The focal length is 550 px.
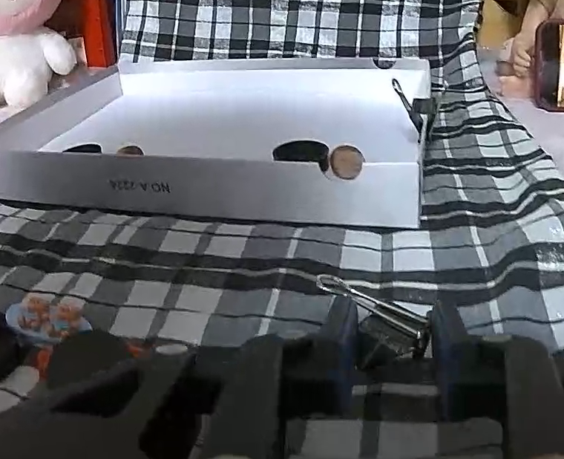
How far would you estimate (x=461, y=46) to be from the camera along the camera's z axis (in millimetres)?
514

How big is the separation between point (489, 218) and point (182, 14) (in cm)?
43.8

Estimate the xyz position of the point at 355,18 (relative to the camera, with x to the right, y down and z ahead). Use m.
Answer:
(0.071, -0.219, 0.542)

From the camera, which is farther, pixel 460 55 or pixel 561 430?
pixel 460 55

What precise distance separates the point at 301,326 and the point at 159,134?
25.6 centimetres

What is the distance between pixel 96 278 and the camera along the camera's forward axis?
0.252 metres

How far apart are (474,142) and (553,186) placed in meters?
0.095

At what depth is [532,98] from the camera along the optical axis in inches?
17.91

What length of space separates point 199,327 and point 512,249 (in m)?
0.139

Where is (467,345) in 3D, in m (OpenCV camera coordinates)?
(0.033, 0.021, 0.094)

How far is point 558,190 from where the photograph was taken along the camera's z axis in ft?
0.867

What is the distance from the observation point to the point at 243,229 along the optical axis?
28.1cm

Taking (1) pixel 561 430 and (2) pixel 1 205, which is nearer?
(1) pixel 561 430

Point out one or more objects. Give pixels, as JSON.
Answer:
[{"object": "binder clip", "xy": [389, 333]}]

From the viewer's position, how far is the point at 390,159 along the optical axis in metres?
0.339

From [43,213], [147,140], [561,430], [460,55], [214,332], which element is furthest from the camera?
[460,55]

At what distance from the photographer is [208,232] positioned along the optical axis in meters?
0.280

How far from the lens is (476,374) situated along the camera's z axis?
0.087 m
